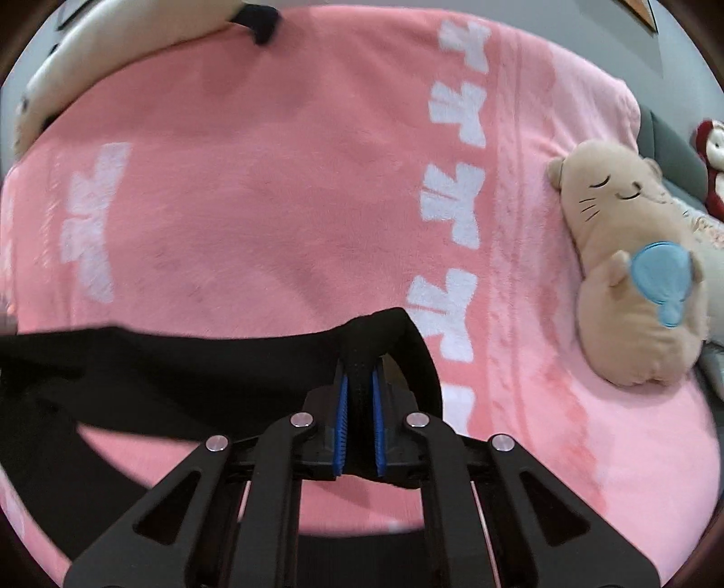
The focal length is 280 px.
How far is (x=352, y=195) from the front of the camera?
1.047 ft

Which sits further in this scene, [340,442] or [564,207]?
[564,207]

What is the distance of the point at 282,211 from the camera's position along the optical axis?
318 millimetres

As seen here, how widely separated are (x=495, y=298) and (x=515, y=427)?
16.0 cm

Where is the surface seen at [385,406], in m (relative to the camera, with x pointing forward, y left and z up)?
(0.091, -0.009, -0.039)

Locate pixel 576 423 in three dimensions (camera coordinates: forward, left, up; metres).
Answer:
(0.206, -0.231, -0.138)

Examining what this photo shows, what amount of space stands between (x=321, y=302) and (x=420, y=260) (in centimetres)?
12.8

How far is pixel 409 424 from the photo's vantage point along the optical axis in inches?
3.07

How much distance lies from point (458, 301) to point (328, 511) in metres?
0.266

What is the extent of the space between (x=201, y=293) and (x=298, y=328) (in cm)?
14.4

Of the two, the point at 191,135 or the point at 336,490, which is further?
the point at 191,135

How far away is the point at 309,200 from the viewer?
318 millimetres

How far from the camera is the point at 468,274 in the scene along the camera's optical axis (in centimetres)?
32.5

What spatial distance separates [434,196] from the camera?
0.322m

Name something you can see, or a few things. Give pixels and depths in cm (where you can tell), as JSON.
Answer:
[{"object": "tan stuffed animal", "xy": [634, 281]}, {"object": "pink blanket", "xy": [272, 204], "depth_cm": 31.7}]

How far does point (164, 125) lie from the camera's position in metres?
0.288

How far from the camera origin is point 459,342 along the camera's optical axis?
0.310 m

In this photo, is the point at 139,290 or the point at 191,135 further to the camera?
the point at 139,290
